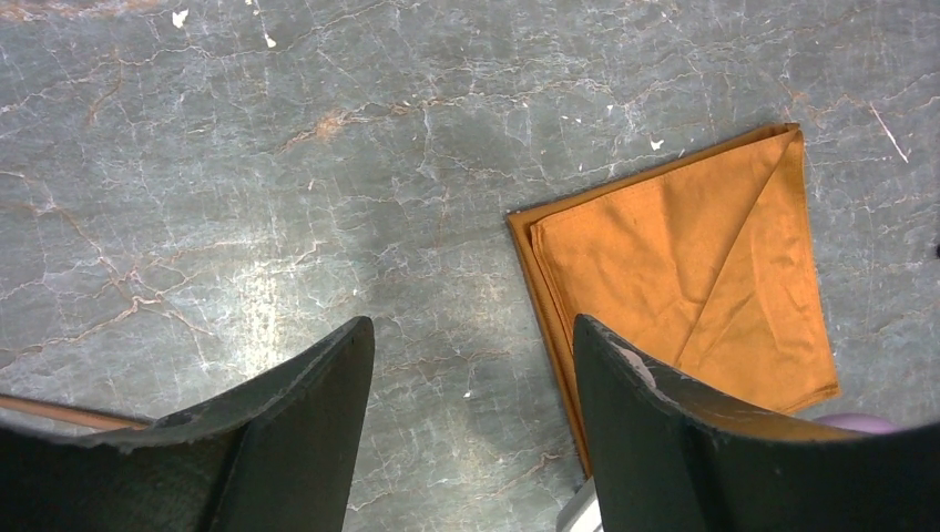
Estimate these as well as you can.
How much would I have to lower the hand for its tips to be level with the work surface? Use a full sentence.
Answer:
The fingertips are 17.4 cm off the work surface.
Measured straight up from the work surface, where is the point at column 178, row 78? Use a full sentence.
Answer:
Relative to the work surface, the height of the point at column 178, row 78 is 0.0 cm.
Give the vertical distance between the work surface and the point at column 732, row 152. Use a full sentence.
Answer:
Relative to the work surface, the height of the point at column 732, row 152 is 1.6 cm.
